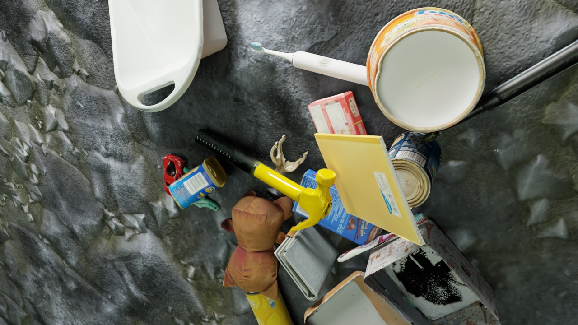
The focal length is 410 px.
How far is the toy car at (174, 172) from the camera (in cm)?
86.8
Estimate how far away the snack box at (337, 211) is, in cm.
71.6
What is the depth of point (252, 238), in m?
0.72
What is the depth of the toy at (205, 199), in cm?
85.2
